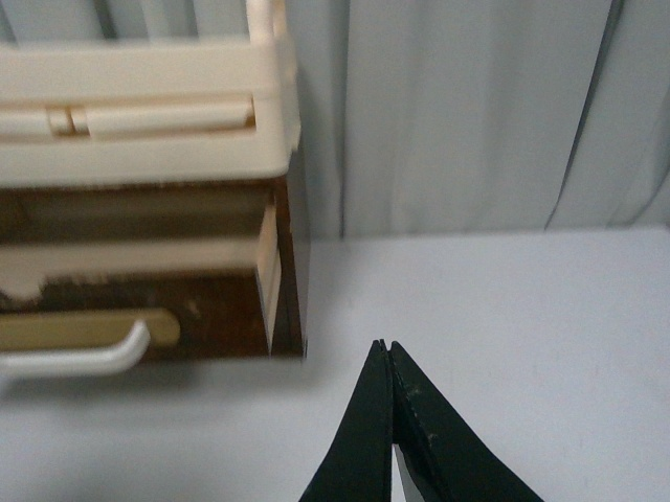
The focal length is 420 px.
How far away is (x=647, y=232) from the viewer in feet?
2.225

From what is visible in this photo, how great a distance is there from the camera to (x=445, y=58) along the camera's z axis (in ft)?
1.712

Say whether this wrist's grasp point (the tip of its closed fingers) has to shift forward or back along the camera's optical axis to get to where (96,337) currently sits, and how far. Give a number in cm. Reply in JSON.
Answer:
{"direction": "forward", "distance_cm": 15.4}

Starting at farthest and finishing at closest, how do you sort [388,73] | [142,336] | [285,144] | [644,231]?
[644,231], [388,73], [285,144], [142,336]

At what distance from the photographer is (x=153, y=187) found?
35.3 cm

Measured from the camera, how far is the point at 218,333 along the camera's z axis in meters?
0.268

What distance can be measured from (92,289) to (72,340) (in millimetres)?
38

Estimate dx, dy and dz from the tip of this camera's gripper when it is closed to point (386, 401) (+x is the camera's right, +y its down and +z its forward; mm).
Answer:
(2, 4, -23)

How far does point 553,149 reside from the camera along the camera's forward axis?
0.599m

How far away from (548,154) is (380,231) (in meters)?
0.270

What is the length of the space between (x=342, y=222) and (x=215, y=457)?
1.295 ft

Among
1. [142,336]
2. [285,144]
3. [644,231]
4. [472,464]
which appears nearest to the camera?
[472,464]

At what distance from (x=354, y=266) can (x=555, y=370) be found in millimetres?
288

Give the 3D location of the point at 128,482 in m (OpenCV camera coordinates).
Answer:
(-0.172, 0.189, 0.343)

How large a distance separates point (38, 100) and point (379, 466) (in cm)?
35.7

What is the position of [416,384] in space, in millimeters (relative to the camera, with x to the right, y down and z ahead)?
(16, 25, 81)

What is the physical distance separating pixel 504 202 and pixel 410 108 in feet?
0.723

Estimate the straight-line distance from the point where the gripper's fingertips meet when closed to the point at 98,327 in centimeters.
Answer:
21.5

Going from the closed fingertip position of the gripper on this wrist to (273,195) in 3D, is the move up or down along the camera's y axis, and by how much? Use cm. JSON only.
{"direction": "up", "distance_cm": 7.4}

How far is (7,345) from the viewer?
25.4cm

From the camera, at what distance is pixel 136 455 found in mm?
363

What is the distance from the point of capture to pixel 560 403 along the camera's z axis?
1.336ft

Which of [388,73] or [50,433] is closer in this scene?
[50,433]

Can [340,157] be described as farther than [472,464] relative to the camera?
Yes

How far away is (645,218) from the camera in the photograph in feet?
2.242

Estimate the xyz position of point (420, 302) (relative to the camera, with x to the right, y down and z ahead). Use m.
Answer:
(0.109, 0.060, 0.537)
